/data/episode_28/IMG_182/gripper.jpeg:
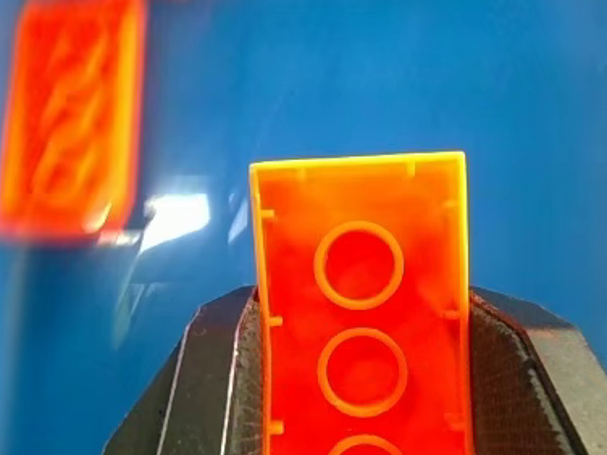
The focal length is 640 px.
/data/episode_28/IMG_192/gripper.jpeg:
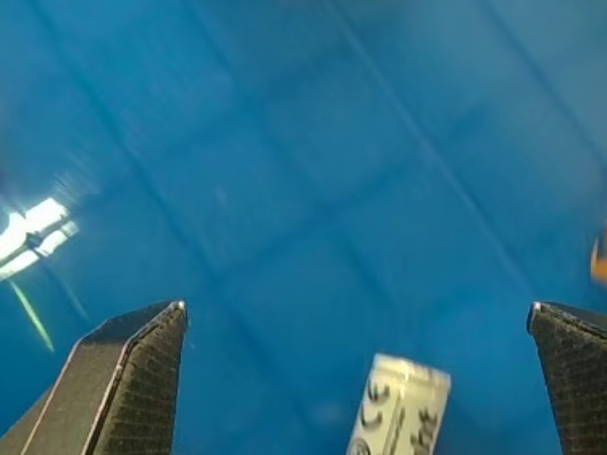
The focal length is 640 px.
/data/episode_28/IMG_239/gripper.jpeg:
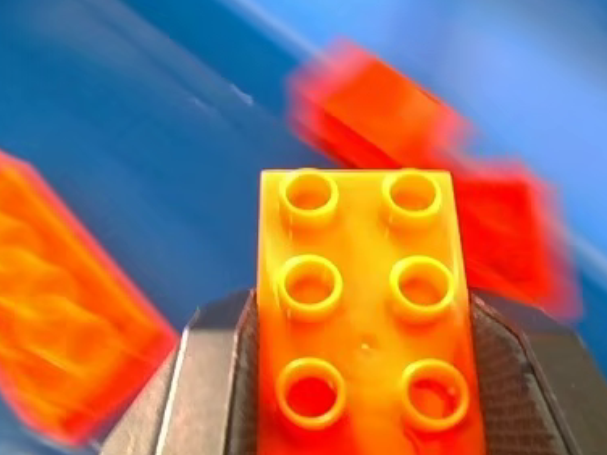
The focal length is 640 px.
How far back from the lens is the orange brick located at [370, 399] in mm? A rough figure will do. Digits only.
85
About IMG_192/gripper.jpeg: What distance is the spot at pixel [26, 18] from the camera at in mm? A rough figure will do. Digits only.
137
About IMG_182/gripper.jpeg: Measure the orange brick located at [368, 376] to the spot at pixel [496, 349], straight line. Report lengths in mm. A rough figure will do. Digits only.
20
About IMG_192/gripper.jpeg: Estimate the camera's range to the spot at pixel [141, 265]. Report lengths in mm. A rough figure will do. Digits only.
128
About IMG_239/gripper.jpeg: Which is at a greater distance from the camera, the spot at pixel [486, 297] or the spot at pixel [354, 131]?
spot at pixel [354, 131]
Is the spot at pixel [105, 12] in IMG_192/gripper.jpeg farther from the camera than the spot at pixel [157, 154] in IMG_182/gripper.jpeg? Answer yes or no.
no
